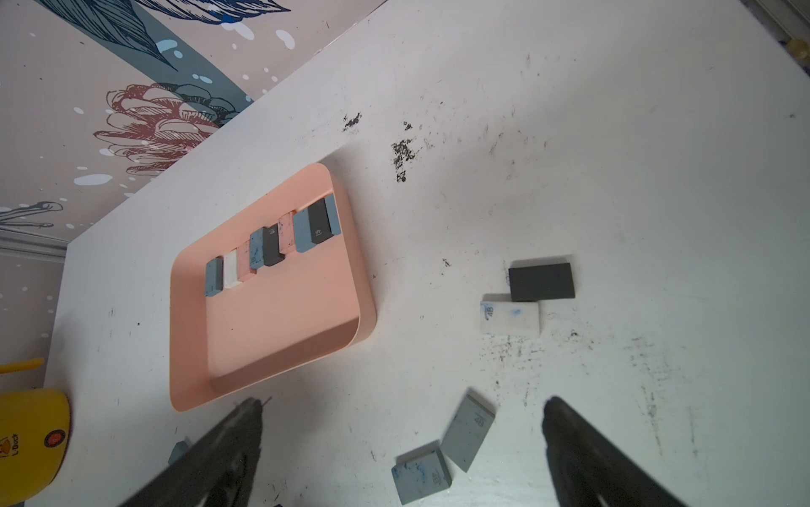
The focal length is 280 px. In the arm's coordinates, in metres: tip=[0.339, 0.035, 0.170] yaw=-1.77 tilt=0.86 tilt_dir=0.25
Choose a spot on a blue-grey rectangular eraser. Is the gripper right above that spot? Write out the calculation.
Blue-grey rectangular eraser: pixel (215, 265)
Going straight down, the gripper lands at: (490, 371)
Gap right in the picture: about -0.356 m
Gap up in the picture: about 0.111 m
Picture right, in the arm's axes = (cos(yaw), sin(yaw)) = (cos(-1.77), sin(-1.77)) = (-0.198, -0.980)
Picture up, in the arm's axes = (-sin(yaw), cos(yaw)) = (0.980, -0.198)
Move = gap right * picture right + gap up * picture up = -0.356 * (-0.198, -0.980) + 0.111 * (0.980, -0.198) = (0.179, 0.327) m
Target = tip + move = (0.339, 0.035) + (0.179, 0.327) = (0.518, 0.362) m
Length of the move = sqrt(0.179^2 + 0.327^2) = 0.373 m
Lined up (within 0.02 m)? 0.373 >= 0.02, so no
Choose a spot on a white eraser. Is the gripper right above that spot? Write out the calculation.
White eraser: pixel (507, 317)
Going straight down, the gripper lands at: (490, 371)
Gap right in the picture: about 0.019 m
Gap up in the picture: about 0.038 m
Picture right, in the arm's axes = (cos(yaw), sin(yaw)) = (cos(-1.77), sin(-1.77)) = (-0.198, -0.980)
Picture up, in the arm's axes = (-sin(yaw), cos(yaw)) = (0.980, -0.198)
Move = gap right * picture right + gap up * picture up = 0.019 * (-0.198, -0.980) + 0.038 * (0.980, -0.198) = (0.033, -0.026) m
Target = tip + move = (0.339, 0.035) + (0.033, -0.026) = (0.372, 0.009) m
Length of the move = sqrt(0.033^2 + (-0.026)^2) = 0.042 m
Lined up (within 0.02 m)? 0.042 >= 0.02, so no
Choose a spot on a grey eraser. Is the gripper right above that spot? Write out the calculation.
Grey eraser: pixel (423, 474)
Going straight down, the gripper lands at: (490, 371)
Gap right in the picture: about -0.056 m
Gap up in the picture: about -0.073 m
Picture right, in the arm's axes = (cos(yaw), sin(yaw)) = (cos(-1.77), sin(-1.77)) = (-0.198, -0.980)
Picture up, in the arm's axes = (-sin(yaw), cos(yaw)) = (0.980, -0.198)
Move = gap right * picture right + gap up * picture up = -0.056 * (-0.198, -0.980) + (-0.073) * (0.980, -0.198) = (-0.060, 0.069) m
Target = tip + move = (0.339, 0.035) + (-0.060, 0.069) = (0.279, 0.104) m
Length of the move = sqrt((-0.060)^2 + 0.069^2) = 0.091 m
Lined up (within 0.02 m)? 0.091 >= 0.02, so no
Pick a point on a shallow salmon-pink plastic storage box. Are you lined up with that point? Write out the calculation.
Shallow salmon-pink plastic storage box: pixel (299, 312)
Going straight down, the gripper lands at: (490, 371)
Gap right in the picture: about -0.205 m
Gap up in the picture: about 0.048 m
Picture right, in the arm's axes = (cos(yaw), sin(yaw)) = (cos(-1.77), sin(-1.77)) = (-0.198, -0.980)
Picture up, in the arm's axes = (-sin(yaw), cos(yaw)) = (0.980, -0.198)
Move = gap right * picture right + gap up * picture up = -0.205 * (-0.198, -0.980) + 0.048 * (0.980, -0.198) = (0.088, 0.191) m
Target = tip + move = (0.339, 0.035) + (0.088, 0.191) = (0.427, 0.226) m
Length of the move = sqrt(0.088^2 + 0.191^2) = 0.210 m
Lined up (within 0.02 m)? 0.210 >= 0.02, so no
